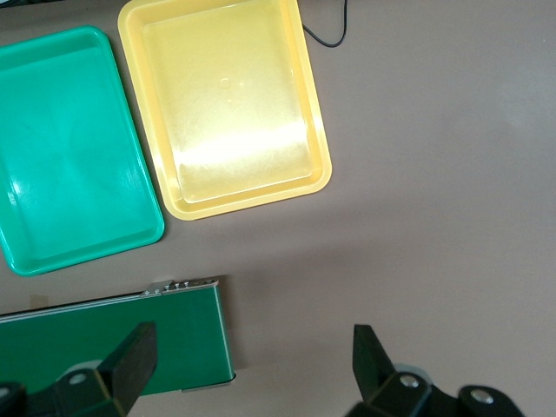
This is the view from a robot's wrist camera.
Operator: Would a 21 cm advance of the TCP along its approach vector fall short of the yellow tray near x=225, y=103?
Robot: yes
Operator: I need to line up with the yellow tray near x=225, y=103. How far sideways? A rough figure will do.
Robot: left: 7 cm
